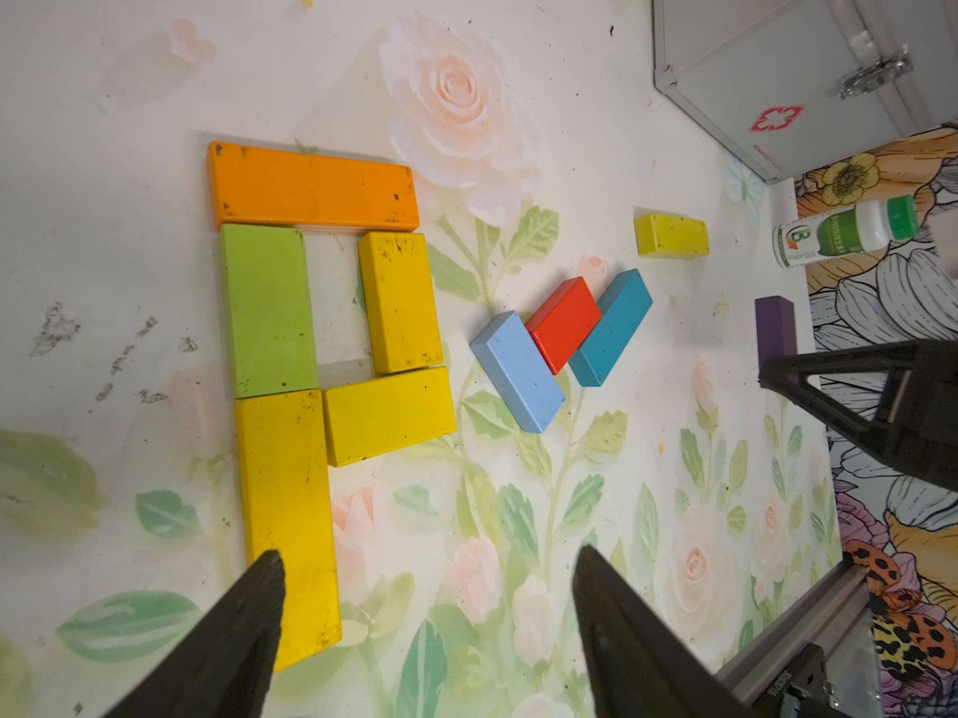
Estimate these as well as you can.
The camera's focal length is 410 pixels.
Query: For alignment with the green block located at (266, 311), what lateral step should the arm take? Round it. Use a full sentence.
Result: The left/right displacement of the green block located at (266, 311) relative to the tool tip is 0.06 m left.
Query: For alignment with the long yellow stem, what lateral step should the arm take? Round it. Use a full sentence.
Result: The left/right displacement of the long yellow stem relative to the tool tip is 0.05 m left.
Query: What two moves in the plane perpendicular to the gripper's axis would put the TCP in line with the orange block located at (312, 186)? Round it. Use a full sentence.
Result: The alignment correction needed for the orange block located at (312, 186) in the end effector's frame is 0.05 m left and 0.07 m up.
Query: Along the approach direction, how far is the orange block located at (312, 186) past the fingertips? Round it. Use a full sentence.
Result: Ignoring sideways offset, the orange block located at (312, 186) is ahead of the fingertips along the gripper's axis by 0.11 m.
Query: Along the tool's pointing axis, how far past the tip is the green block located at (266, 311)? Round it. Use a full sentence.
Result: The axial distance from the jaws to the green block located at (266, 311) is 0.08 m.
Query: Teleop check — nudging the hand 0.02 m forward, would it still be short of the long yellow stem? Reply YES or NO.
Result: YES
